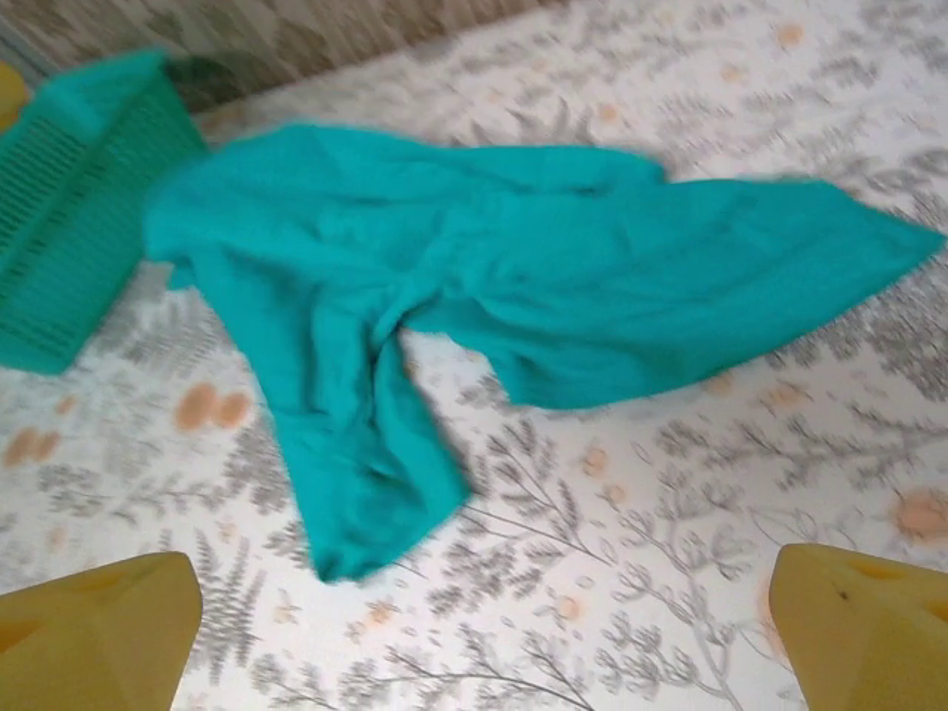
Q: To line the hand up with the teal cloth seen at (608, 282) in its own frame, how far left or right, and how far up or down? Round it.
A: 0.07 m to the right / 0.03 m down.
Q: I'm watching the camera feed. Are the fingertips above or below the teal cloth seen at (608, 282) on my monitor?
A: Below.
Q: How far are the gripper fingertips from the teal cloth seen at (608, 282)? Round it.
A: About 0.25 m.
